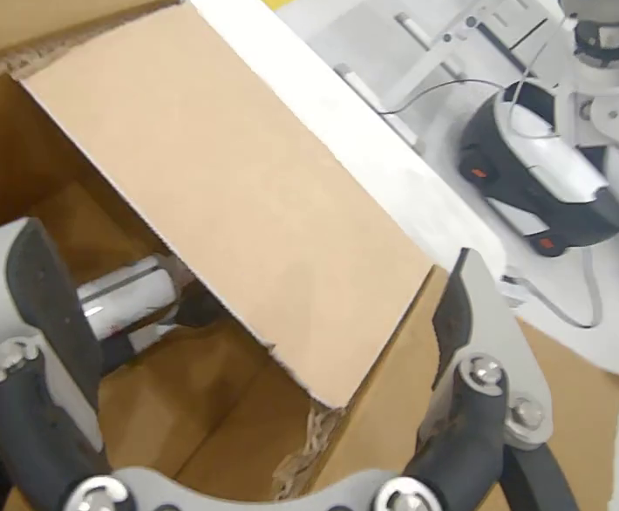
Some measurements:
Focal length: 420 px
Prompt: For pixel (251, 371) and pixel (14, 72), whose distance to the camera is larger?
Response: pixel (251, 371)

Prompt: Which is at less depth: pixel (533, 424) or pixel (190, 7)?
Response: pixel (533, 424)

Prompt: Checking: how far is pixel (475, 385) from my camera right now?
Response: 8.5cm

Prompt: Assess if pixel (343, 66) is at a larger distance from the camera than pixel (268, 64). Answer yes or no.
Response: yes

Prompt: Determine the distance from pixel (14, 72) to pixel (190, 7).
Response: 11.7cm

